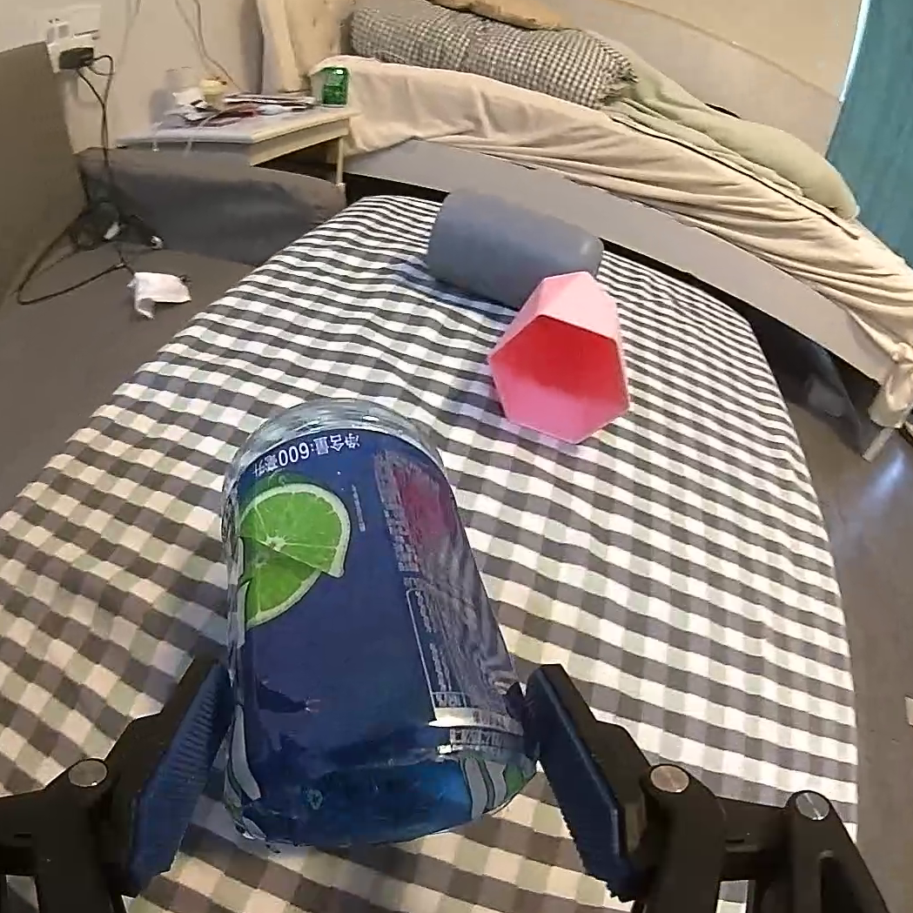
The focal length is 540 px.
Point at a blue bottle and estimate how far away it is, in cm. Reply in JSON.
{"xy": [372, 672], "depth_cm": 9.2}
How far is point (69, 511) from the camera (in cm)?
19.9
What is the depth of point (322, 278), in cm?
33.2
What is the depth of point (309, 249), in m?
0.361
